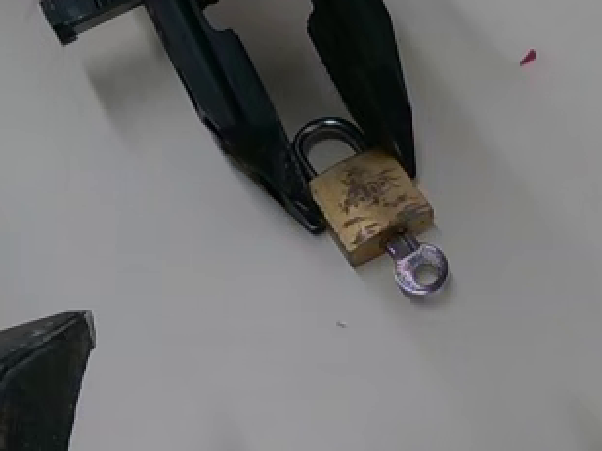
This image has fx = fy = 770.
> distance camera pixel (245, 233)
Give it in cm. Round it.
20
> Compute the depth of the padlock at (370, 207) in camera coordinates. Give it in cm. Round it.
20
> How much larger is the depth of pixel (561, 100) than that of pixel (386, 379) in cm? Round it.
4
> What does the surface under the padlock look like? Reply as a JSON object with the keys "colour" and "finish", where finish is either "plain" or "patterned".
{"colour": "off-white", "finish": "plain"}
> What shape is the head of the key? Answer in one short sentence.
The head of the key is a round ring with a hole in it.
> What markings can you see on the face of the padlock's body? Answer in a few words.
Dark, worn, blotchy markings
